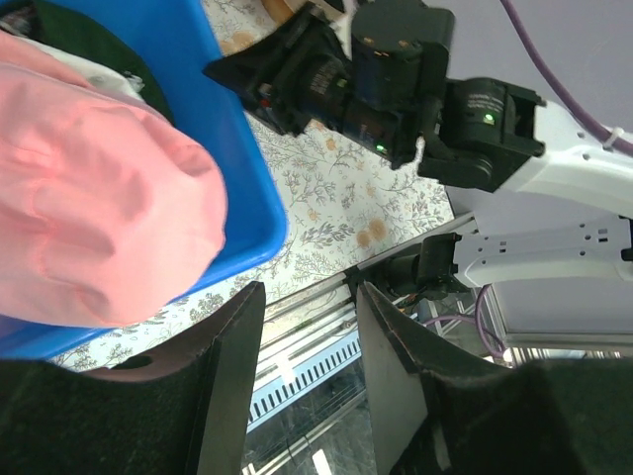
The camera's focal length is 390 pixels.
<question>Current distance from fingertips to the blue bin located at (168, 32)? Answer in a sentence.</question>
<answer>The straight-line distance between the gripper tips and the blue bin located at (168, 32) is 369 mm.</answer>
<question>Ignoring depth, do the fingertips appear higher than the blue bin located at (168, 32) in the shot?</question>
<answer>No.</answer>
